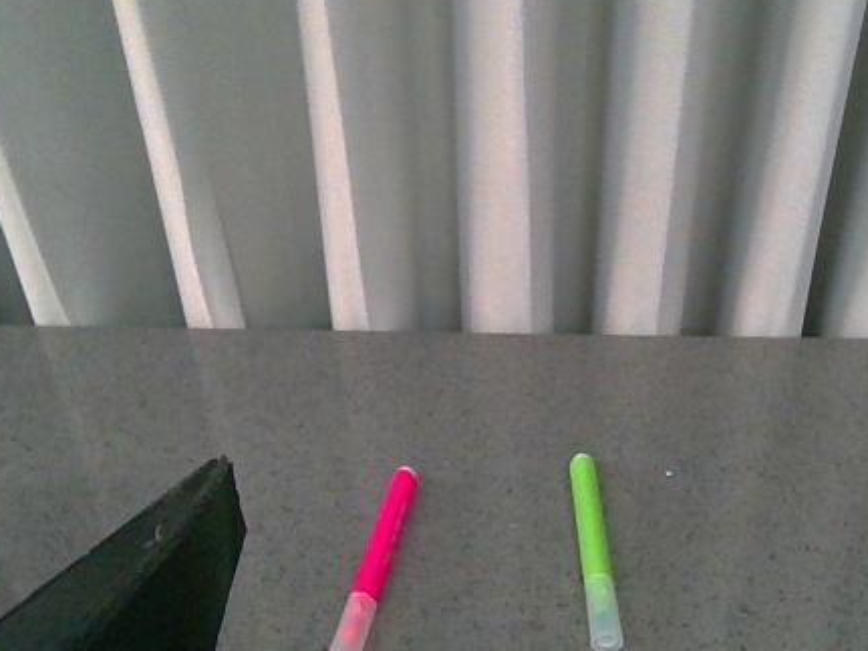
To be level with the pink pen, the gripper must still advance 22 centimetres.
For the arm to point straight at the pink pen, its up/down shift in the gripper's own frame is 26 centimetres down.
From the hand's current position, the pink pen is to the left.
